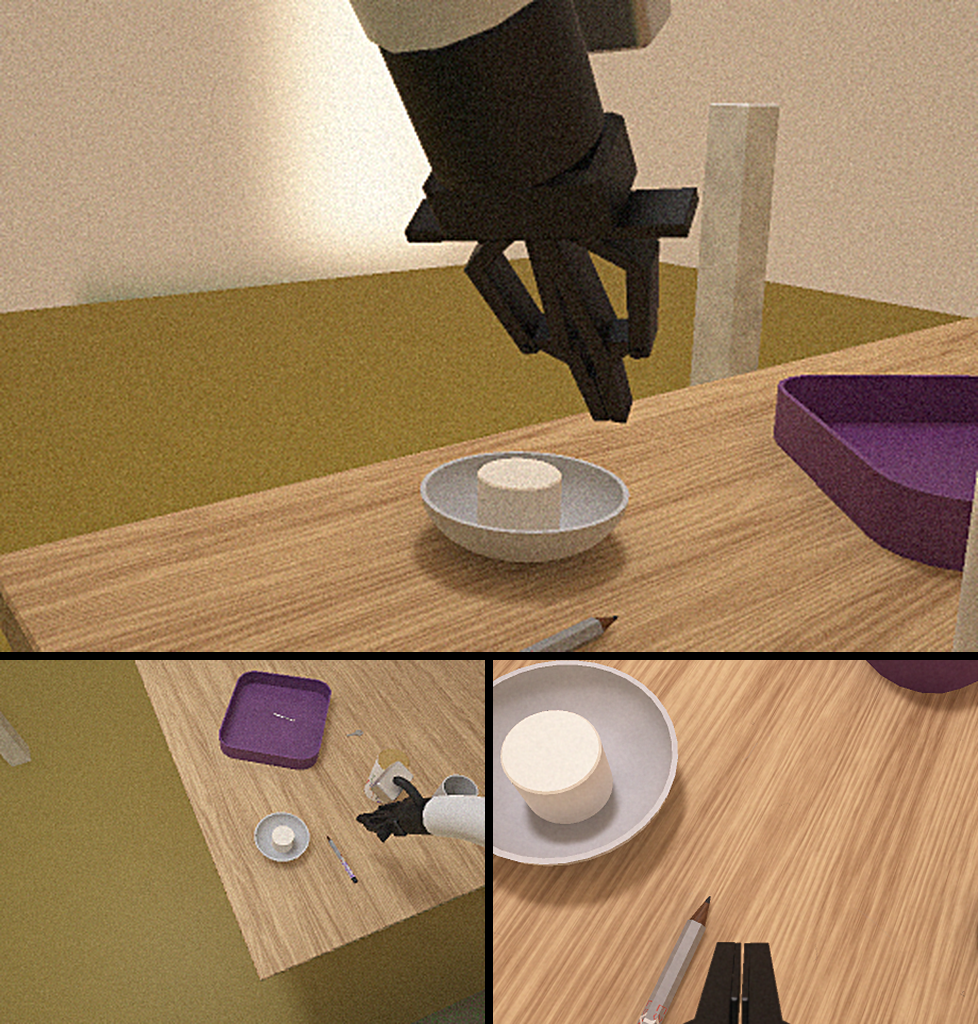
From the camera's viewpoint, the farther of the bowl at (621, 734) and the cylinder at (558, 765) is the bowl.
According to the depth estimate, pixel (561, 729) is 25.5 cm from the camera.
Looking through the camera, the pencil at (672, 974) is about 24.9 cm away.
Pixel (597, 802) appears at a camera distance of 27.4 cm.
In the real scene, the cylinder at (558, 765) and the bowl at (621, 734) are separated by 6.0 cm, point to point.
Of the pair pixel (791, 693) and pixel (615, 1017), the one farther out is pixel (791, 693).
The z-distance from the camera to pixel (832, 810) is 29.6 cm.
